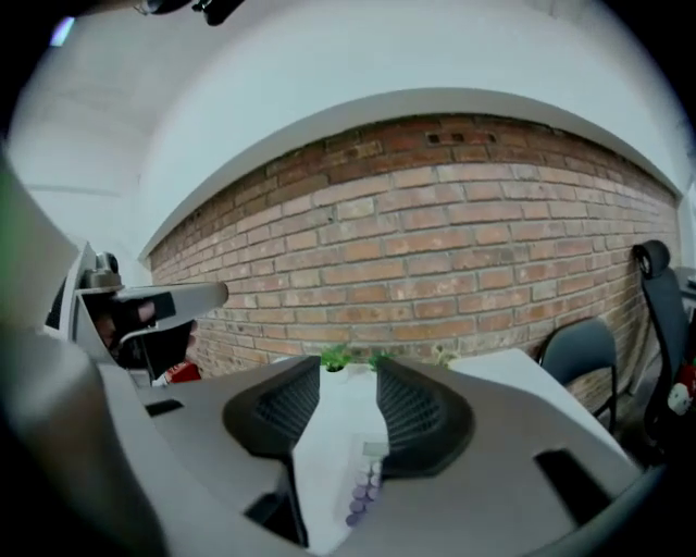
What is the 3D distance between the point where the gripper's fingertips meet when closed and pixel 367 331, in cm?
36.1

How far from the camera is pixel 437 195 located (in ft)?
1.190

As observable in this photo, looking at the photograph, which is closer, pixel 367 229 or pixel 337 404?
pixel 337 404

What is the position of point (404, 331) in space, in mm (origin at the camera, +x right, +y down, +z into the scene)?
(152, 148, 419)

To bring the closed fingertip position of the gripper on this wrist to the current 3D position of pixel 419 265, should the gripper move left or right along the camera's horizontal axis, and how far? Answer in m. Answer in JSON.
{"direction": "right", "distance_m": 0.188}

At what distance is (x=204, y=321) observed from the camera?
0.689 meters

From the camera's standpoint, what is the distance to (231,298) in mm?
599

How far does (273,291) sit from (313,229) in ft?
0.822

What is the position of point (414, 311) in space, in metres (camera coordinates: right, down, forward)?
(0.176, 0.092, 0.407)

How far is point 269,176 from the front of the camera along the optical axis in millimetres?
491

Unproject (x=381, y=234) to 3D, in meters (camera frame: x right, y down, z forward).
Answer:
(0.087, -0.110, 0.415)

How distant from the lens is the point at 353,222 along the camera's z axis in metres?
0.431

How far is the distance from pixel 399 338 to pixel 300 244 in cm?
39.7

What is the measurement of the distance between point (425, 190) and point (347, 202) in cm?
21.0

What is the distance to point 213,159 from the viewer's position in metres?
0.390

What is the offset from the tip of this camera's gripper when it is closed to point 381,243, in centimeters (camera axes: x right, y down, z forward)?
(9.4, -14.0, 31.0)

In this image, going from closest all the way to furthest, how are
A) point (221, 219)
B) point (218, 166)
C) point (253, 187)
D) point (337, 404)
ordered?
point (337, 404) → point (218, 166) → point (253, 187) → point (221, 219)

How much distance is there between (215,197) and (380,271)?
78.3cm

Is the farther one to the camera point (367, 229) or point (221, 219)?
point (221, 219)

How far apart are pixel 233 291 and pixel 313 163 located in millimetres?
565

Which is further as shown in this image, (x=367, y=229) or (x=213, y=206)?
(x=213, y=206)

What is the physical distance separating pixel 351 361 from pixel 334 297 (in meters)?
0.208

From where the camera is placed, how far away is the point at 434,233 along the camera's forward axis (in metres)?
0.376

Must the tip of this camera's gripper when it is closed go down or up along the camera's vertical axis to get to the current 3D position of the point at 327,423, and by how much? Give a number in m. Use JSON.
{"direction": "down", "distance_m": 0.239}

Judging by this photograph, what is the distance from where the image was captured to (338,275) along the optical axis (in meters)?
0.457

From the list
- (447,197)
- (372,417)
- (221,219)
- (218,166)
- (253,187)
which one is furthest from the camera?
(221,219)

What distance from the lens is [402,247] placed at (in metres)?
0.402
